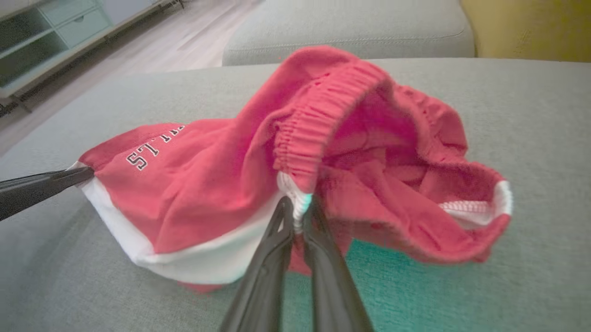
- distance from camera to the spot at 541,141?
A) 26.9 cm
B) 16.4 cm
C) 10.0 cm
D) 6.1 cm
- B)
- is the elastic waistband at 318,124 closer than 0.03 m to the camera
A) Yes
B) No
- B)
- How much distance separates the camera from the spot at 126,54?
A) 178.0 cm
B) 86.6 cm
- A)
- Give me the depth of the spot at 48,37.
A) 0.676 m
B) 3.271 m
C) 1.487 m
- C)
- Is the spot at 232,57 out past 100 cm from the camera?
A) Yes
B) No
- B)
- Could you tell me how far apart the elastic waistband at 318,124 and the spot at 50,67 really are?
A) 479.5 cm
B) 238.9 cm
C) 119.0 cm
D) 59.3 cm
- B)
